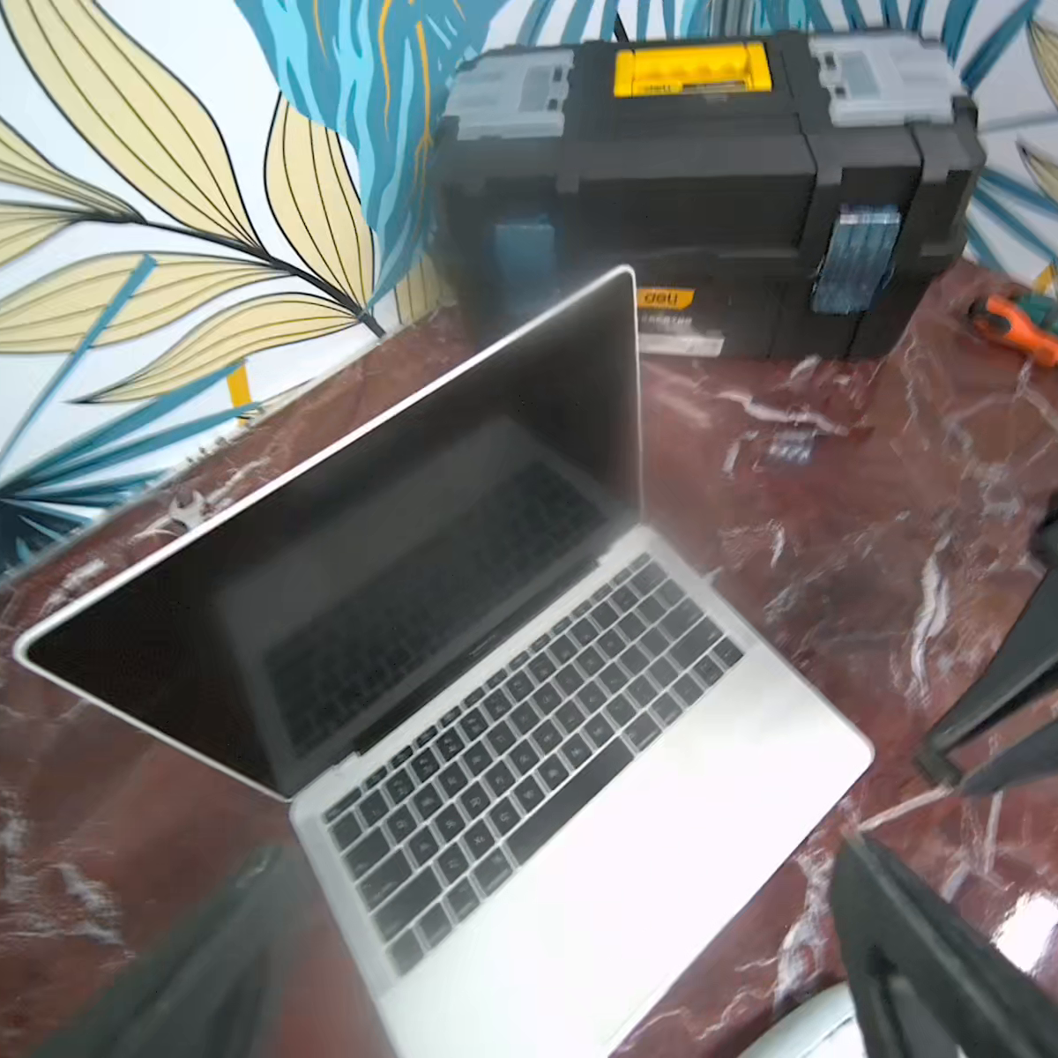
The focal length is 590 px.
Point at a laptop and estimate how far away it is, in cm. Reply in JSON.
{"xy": [433, 641], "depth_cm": 37.8}
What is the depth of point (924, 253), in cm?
44.1
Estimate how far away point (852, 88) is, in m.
0.436
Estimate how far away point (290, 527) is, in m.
0.255
